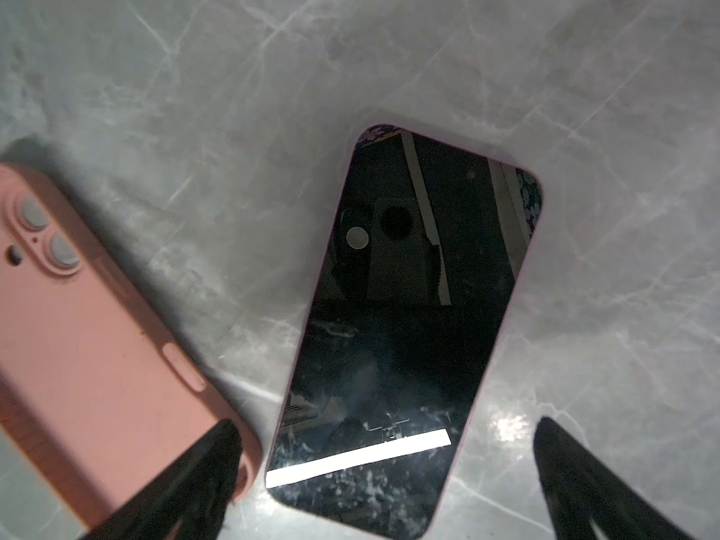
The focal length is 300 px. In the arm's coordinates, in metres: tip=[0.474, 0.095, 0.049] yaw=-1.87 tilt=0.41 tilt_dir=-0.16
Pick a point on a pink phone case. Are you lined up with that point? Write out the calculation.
Pink phone case: pixel (53, 340)
Spot straight below the gripper: (383, 389)
Error right in the image ~ -0.136 m
Error up in the image ~ 0.018 m
Image right, in the arm's axes = (cos(yaw), sin(yaw)) = (cos(-1.87), sin(-1.87)) = (-0.295, -0.956)
Image up, in the arm's axes = (-sin(yaw), cos(yaw)) = (0.956, -0.295)
Move = error right * image right + error up * image up = -0.136 * (-0.295, -0.956) + 0.018 * (0.956, -0.295) = (0.057, 0.125) m
Target = tip + move = (0.474, 0.095) + (0.057, 0.125) = (0.531, 0.220) m
Distance to move = sqrt(0.057**2 + 0.125**2) = 0.137 m
Lined up (within 0.02 m)? 0.137 >= 0.02, so no
